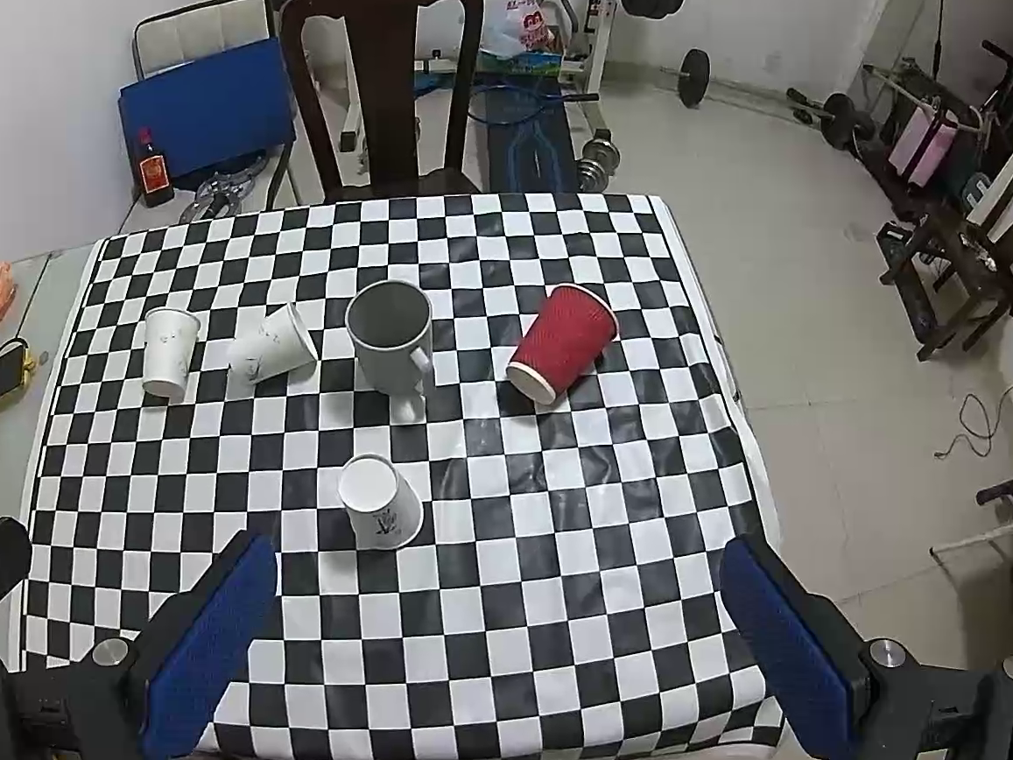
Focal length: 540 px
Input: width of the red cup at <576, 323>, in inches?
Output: Just about 2.9 in.
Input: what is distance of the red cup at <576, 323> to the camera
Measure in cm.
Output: 55.9 cm, roughly.
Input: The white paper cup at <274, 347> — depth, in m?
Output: About 0.546 m.
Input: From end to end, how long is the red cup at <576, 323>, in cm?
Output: Roughly 12.8 cm at its longest.
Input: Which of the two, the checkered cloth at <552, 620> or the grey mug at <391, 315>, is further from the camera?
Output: Probably the grey mug.
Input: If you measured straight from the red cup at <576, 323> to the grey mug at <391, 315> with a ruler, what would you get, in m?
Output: Roughly 0.194 m.
